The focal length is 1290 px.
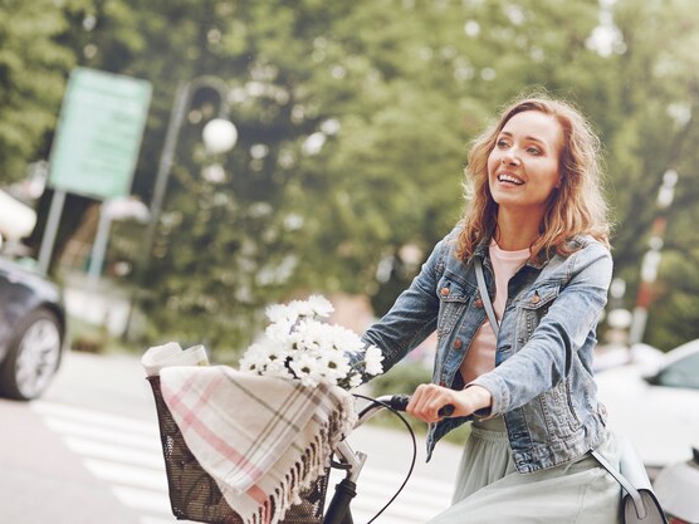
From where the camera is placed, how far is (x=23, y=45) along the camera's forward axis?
76.9 ft

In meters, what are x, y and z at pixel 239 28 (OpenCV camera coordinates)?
(-2.21, -4.71, 25.91)

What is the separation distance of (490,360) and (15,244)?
20.6m

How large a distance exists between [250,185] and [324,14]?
12.6 ft

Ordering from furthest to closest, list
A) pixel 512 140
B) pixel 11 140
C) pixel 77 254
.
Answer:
pixel 77 254, pixel 11 140, pixel 512 140

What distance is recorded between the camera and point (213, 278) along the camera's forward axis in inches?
897

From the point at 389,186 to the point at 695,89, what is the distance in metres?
6.85

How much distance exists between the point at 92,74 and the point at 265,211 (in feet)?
23.1

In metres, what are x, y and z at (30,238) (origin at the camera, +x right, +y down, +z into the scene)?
(-6.35, -0.48, 25.72)

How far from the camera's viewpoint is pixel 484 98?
26.5 metres

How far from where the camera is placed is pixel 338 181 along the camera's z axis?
2618 cm

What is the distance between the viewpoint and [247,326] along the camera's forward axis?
70.1ft

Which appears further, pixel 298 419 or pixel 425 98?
pixel 425 98

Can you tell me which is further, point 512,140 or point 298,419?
point 512,140

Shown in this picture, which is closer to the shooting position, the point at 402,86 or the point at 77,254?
the point at 402,86

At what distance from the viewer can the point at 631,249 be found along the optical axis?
90.3 feet

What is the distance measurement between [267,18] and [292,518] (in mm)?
23930

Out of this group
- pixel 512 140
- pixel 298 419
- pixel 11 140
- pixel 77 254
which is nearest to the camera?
pixel 298 419

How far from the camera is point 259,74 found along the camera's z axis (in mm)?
26604

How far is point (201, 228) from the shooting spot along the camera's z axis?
2438cm

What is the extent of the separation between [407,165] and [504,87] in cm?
260

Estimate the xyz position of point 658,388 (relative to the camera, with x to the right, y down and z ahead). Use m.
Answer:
(2.77, 1.14, 11.51)

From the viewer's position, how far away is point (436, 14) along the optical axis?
89.2 feet
